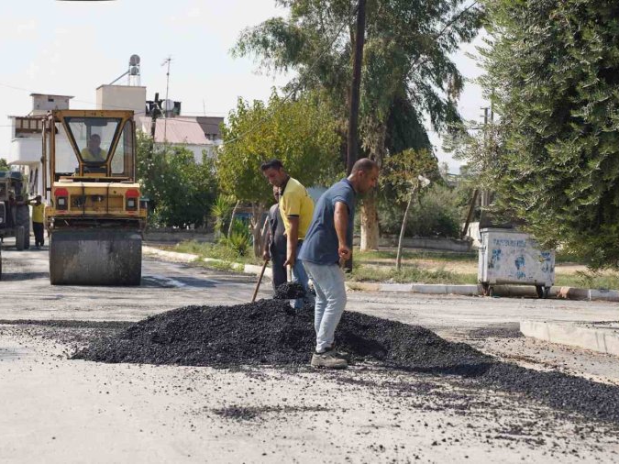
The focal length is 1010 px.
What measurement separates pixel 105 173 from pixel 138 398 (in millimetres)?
13878

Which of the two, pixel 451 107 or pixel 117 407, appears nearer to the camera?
pixel 117 407

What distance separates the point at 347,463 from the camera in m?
5.43

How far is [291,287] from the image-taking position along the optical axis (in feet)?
38.0

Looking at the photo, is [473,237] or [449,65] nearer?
[449,65]

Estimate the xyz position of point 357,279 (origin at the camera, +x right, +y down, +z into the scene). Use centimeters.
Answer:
(108, 107, 2297)

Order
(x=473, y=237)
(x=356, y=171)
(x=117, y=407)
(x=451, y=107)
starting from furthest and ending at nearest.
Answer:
(x=473, y=237) → (x=451, y=107) → (x=356, y=171) → (x=117, y=407)

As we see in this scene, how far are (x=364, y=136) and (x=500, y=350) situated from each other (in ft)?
101

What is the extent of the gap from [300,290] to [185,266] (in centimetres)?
1767

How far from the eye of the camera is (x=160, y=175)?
2160 inches

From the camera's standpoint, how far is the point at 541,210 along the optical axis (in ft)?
36.3

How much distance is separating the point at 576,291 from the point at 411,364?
13.0 meters

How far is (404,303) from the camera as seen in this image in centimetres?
1739

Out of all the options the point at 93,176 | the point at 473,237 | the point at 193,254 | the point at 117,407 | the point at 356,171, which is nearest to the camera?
the point at 117,407

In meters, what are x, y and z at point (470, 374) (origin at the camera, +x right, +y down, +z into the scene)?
(1.38, 1.22, 8.68)

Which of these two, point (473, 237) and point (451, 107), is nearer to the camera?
point (451, 107)

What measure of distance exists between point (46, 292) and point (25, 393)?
10.2 metres

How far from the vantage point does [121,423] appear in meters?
6.32

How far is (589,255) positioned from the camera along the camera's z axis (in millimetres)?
11140

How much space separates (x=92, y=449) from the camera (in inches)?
220

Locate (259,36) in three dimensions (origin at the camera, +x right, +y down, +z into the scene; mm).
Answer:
(-1931, -7632, 39396)

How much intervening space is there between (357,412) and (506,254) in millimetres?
14160

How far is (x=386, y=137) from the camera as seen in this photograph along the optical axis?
134 feet
